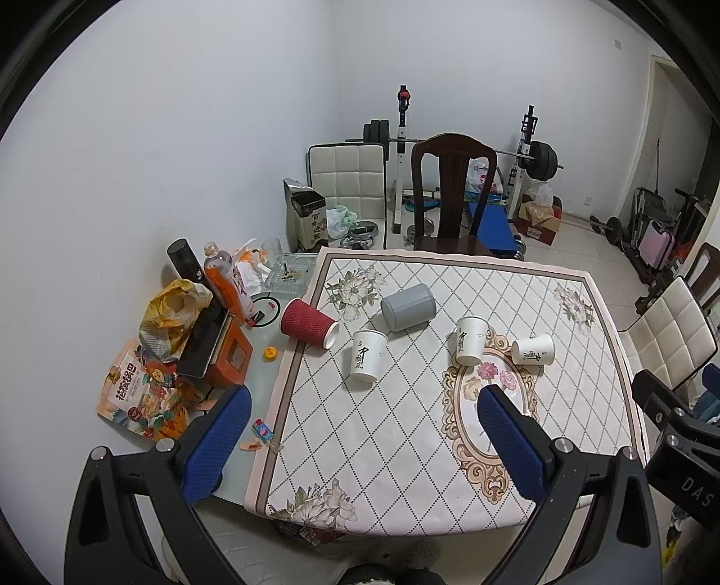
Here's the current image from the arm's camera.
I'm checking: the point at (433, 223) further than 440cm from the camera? no
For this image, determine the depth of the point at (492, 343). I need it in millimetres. The depth of the point at (492, 343) is 590mm.
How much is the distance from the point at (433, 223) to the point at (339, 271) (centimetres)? The distance from the point at (433, 223) to the point at (339, 271) is 150.7cm.
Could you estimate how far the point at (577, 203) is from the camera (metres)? From the viewpoint of this photo, the point at (577, 203) is 2.140m away.
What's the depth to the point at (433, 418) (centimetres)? The range from the camera to the point at (433, 418) is 49.2cm.
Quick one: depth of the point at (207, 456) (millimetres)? The z-distance from the camera to the point at (207, 456) is 75mm.
